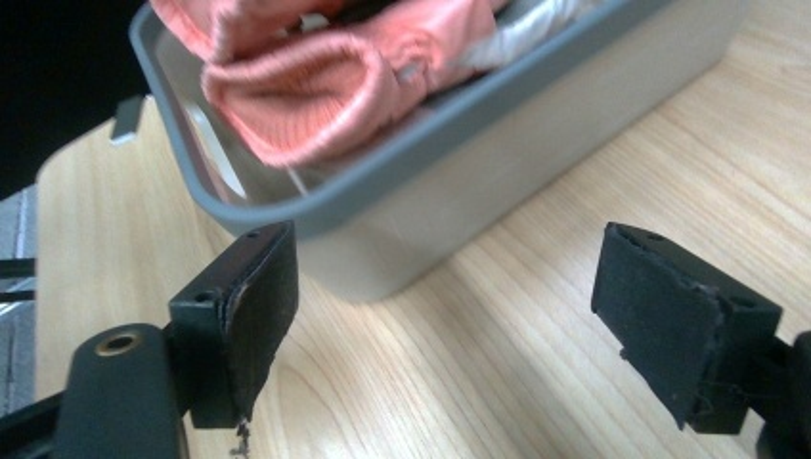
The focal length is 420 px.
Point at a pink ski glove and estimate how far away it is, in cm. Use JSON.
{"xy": [305, 100], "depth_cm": 16.2}
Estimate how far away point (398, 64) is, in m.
0.16
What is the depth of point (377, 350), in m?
0.18
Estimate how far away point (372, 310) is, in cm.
19.2
